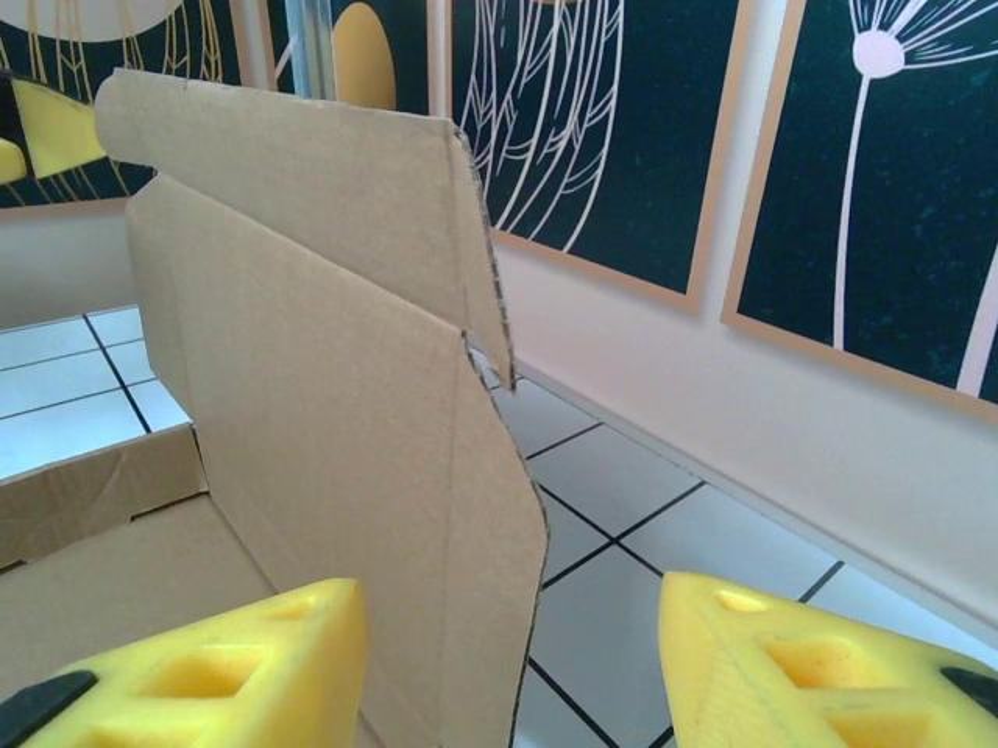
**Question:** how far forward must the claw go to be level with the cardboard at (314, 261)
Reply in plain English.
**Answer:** 12.4 centimetres.

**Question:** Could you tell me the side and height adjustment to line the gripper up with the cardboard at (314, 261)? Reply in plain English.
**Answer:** You'd go 6.1 centimetres to the left and 1.9 centimetres up.

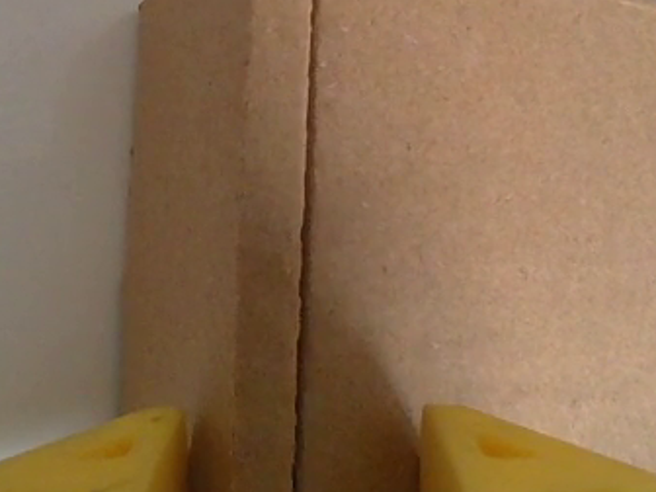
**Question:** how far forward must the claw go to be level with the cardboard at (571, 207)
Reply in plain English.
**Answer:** 2.7 centimetres.

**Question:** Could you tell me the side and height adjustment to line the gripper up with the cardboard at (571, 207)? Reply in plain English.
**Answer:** You'd go 3.8 centimetres to the right and 1.8 centimetres up.

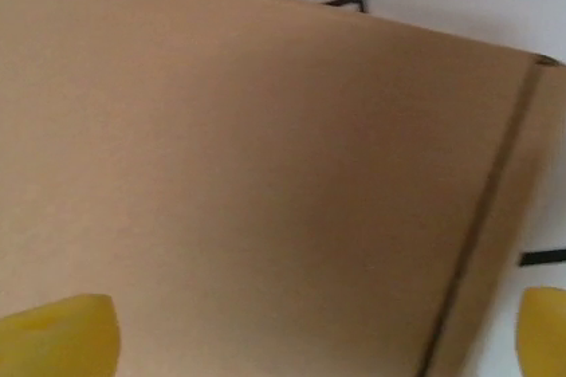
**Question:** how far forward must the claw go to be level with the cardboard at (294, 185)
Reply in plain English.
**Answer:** 6.1 centimetres.

